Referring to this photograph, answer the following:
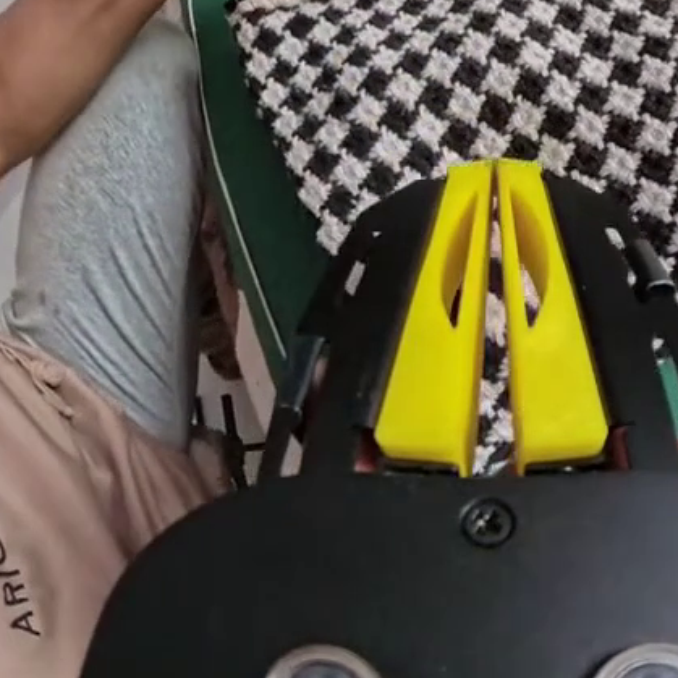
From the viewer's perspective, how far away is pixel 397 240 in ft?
0.310

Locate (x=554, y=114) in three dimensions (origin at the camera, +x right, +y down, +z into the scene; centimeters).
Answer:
(9.2, -9.6, 16.5)

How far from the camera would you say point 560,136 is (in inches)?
6.50

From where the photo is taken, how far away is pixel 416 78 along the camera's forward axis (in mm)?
193

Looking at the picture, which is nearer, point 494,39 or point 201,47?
point 494,39

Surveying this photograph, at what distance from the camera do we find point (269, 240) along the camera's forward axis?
0.278 metres

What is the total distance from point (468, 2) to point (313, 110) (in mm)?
102

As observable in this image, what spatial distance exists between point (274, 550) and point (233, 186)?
0.890 feet

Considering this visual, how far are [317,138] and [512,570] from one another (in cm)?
20.9

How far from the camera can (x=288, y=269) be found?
10.65 inches

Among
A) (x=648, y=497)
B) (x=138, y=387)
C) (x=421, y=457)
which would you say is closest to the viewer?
(x=648, y=497)

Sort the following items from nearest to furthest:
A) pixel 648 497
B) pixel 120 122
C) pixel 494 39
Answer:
pixel 648 497, pixel 494 39, pixel 120 122

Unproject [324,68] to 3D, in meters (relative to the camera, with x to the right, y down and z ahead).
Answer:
(-0.015, -0.138, 0.215)

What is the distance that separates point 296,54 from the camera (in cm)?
22.2

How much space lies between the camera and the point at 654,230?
0.489ft

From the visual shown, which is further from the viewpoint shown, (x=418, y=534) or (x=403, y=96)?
(x=403, y=96)

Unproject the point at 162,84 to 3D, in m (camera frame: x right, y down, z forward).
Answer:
(-0.135, -0.160, 0.284)

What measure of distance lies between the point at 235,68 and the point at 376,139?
0.164 metres

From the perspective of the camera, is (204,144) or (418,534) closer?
(418,534)

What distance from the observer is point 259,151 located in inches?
11.03

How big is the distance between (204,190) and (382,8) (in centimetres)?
18.4

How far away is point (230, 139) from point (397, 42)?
0.462 feet

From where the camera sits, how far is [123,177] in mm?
303
